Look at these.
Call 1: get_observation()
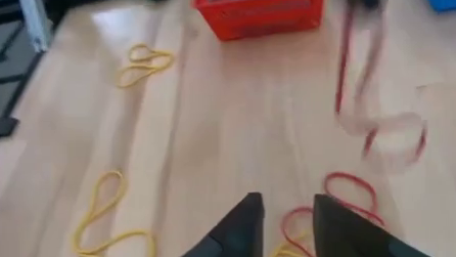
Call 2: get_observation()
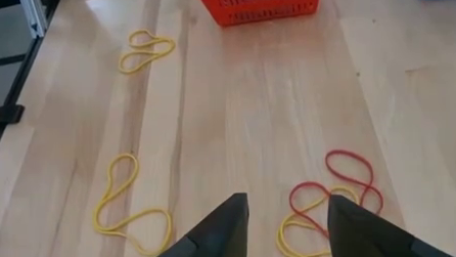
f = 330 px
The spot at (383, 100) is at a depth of 308 mm.
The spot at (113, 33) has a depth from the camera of 490 mm.
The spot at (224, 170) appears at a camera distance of 310 mm.
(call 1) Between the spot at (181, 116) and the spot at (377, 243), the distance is 302 mm.
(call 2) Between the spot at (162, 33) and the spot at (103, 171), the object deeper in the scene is the spot at (162, 33).
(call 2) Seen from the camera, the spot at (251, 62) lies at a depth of 385 mm.
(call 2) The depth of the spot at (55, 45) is 509 mm.
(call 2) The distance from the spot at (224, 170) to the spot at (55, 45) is 352 mm.
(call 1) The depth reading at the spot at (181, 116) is 356 mm.
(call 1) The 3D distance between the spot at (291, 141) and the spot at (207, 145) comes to 82 mm.
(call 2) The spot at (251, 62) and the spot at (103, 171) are 199 mm apart.
